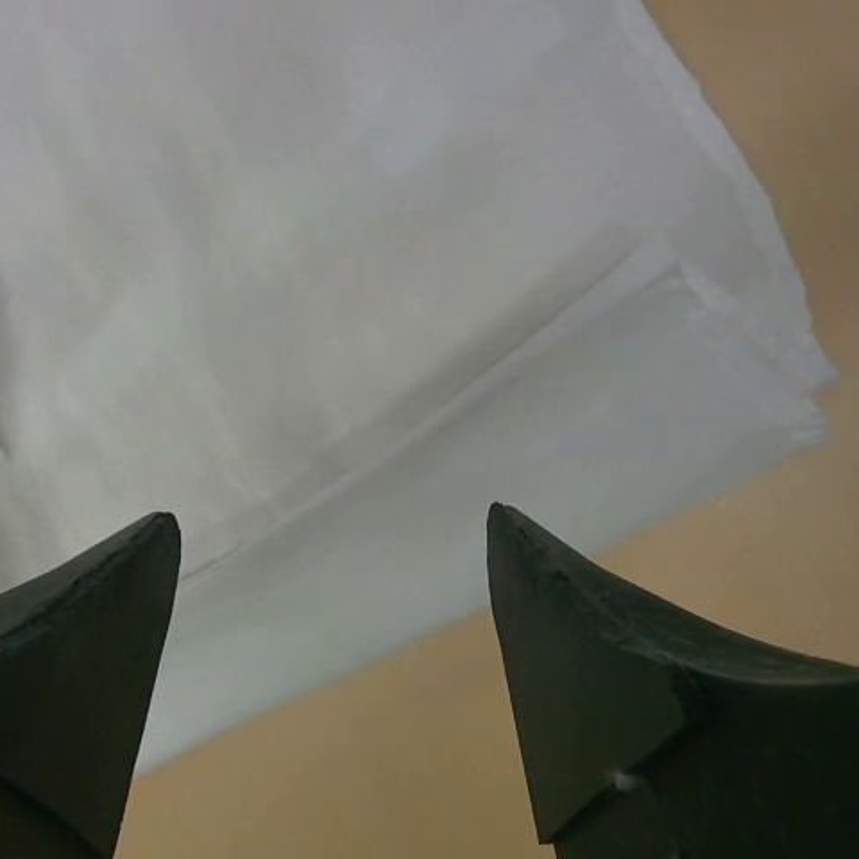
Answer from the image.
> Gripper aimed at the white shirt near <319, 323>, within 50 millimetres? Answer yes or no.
Yes
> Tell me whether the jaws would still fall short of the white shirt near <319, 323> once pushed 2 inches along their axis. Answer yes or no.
Yes
